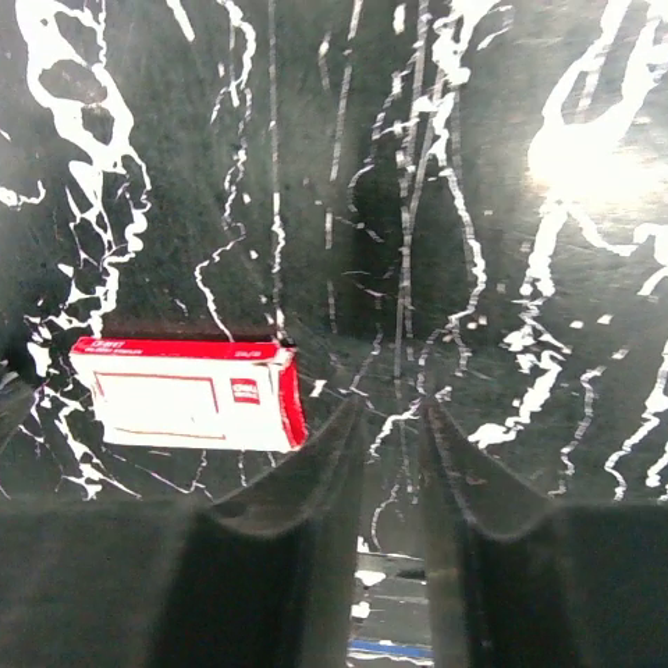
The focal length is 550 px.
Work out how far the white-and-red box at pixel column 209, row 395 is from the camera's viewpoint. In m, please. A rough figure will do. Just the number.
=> 0.18
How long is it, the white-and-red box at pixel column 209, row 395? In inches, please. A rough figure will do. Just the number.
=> 3
